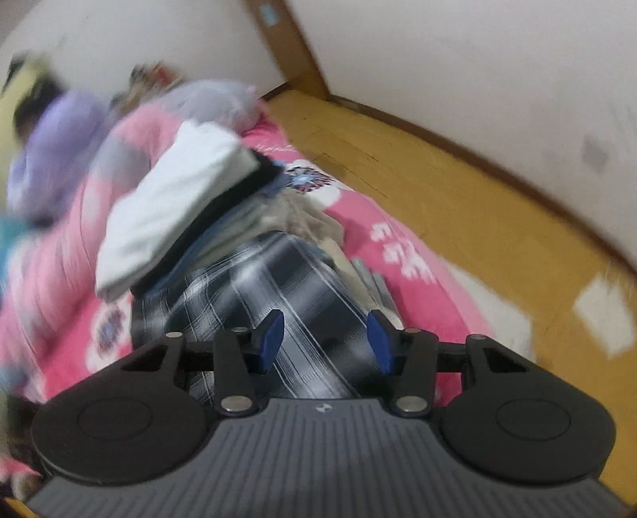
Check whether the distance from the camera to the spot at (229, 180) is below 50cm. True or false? True
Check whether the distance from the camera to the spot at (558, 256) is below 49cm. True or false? False
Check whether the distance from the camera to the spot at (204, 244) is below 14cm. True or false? False
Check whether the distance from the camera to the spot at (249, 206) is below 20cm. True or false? False
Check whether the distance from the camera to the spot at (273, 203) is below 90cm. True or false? True
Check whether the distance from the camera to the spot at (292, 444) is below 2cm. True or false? False
